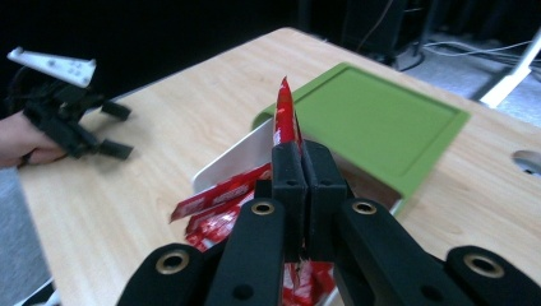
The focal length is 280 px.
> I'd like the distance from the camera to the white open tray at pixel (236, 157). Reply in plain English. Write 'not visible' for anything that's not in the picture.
Depth: 0.253 m.
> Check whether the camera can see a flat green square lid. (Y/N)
Y
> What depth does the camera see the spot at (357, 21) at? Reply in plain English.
I'd estimate 1.507 m.
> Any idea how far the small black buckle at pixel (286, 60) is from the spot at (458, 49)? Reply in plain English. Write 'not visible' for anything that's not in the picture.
not visible
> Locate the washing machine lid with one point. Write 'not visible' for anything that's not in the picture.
not visible
